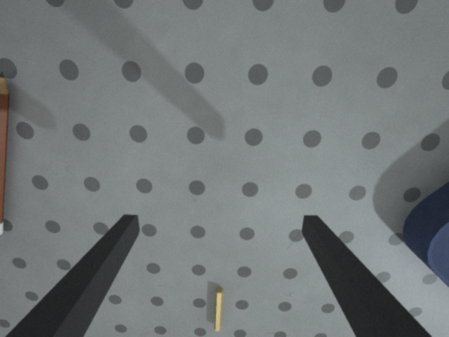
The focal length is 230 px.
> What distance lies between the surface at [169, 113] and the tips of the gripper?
around 6.8 centimeters
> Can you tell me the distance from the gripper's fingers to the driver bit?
around 10.3 centimeters
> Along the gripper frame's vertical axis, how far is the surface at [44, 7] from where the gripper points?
up by 10.2 centimeters
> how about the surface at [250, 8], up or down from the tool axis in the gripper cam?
up
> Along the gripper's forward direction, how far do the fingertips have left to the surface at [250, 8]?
around 3.2 centimeters
